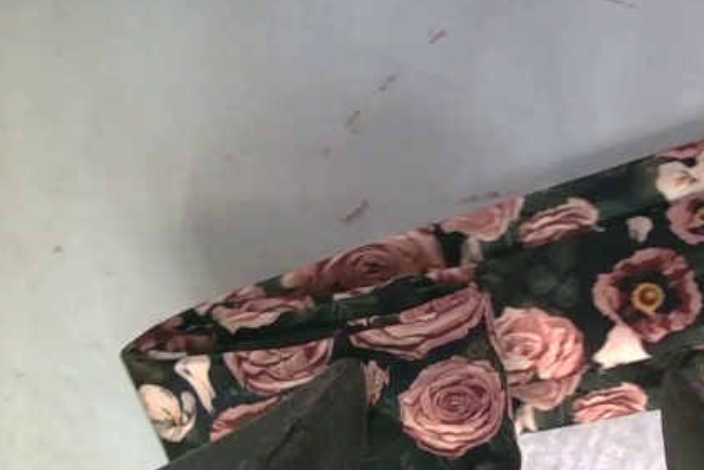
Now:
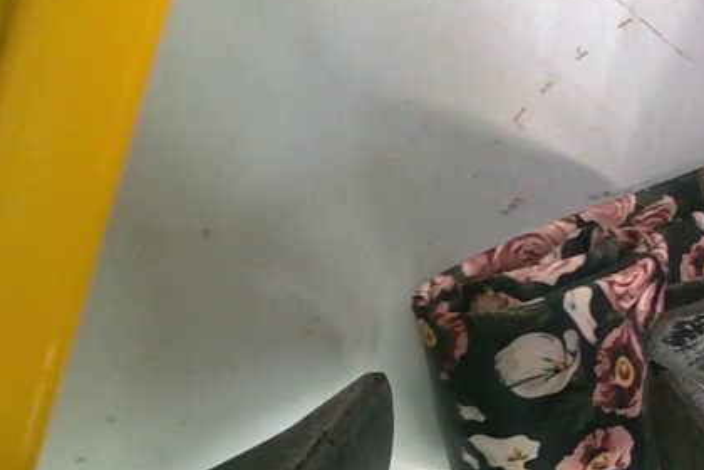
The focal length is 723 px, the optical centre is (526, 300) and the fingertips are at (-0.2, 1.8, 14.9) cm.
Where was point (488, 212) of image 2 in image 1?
[325, 222]
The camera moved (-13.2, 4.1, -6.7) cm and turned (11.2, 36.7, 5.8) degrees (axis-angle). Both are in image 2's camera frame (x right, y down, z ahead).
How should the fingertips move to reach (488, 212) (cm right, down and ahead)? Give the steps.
Same point in image 1: (325, 222)
Lens distortion: small
With the camera's turn undone = (325, 222) rotated by (-11.2, -36.7, -5.8) degrees = (-412, 432)
Disparity in x = -412 - 488 = -900 px
Pixels from centre = -412 - 526 = -938 px
Depth = (focal length * move right - pixels from centre * move ahead) / disparity = (723 * (-13.2) - (-938) * (-6.7)) / (-900) = (-9543.6 - 6284.6) / (-900) = -15828.2 / (-900) = 17.6 cm
Right of the camera = (x - centre x) * depth / focal length = (488 - 526) * 17.6 / 723 = -0.9 cm
Down from the camera = (y - centre y) * depth / focal length = (212 - 300) * 17.6 / 723 = -2.1 cm
Offset = (right, down, depth) - fingertips = (-0.9, -2.1, 17.6) - (-0.2, 1.8, 14.9) = (-0.7, -3.9, 2.7) cm
Would closing now pinch that exact spot? no
